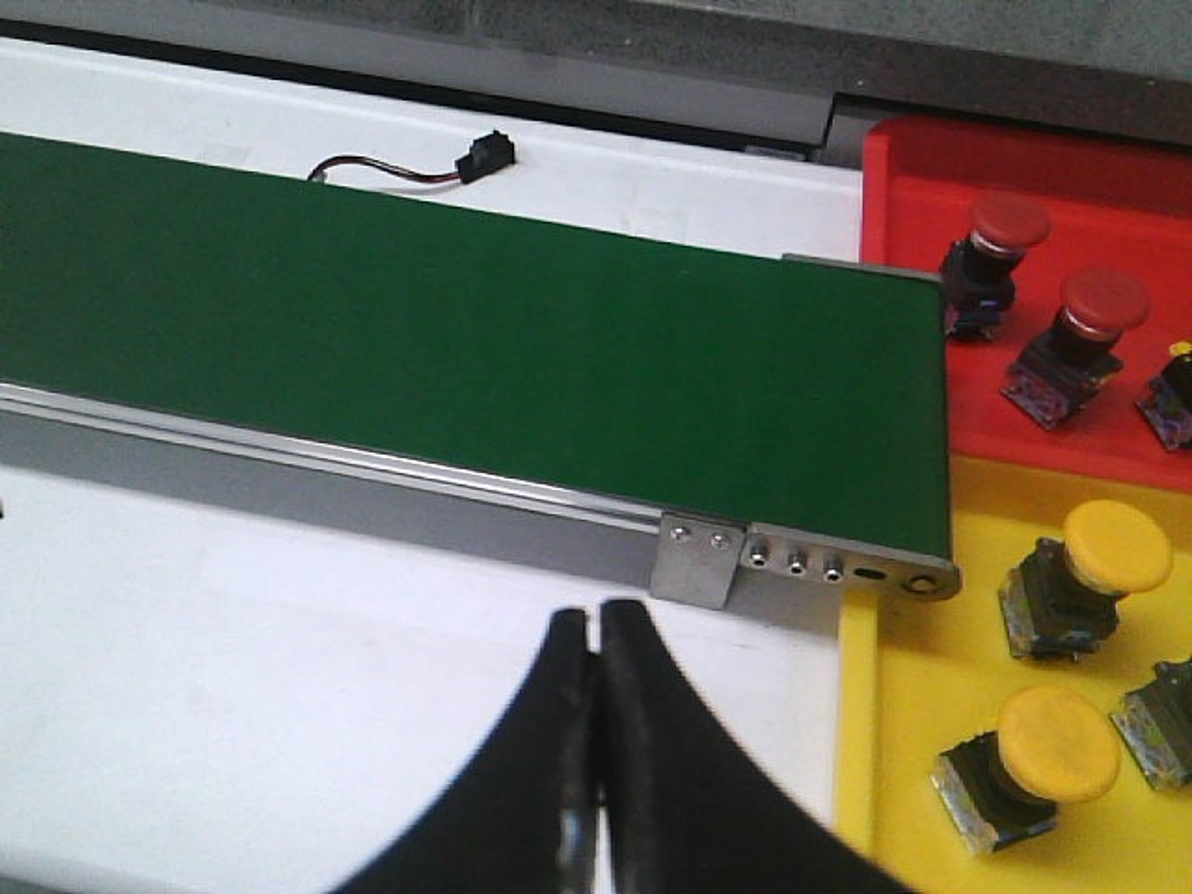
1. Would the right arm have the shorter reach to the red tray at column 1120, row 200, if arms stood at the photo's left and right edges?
yes
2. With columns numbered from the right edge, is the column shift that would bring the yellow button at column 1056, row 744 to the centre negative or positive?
positive
